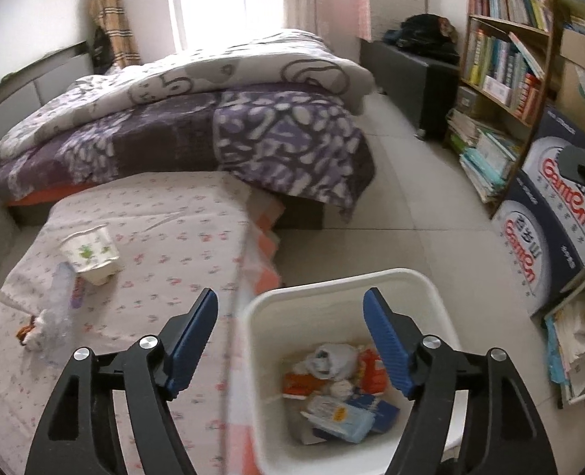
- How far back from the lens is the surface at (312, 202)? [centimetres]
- 61.4 centimetres.
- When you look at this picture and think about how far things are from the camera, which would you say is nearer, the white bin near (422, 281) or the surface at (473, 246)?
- The white bin near (422, 281).
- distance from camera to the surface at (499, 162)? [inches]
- 23.5 inches.
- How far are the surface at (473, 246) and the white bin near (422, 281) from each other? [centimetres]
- 52.3 centimetres.
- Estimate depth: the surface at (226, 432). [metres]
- 0.174 metres.
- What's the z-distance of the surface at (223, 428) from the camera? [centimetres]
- 17.7 centimetres.
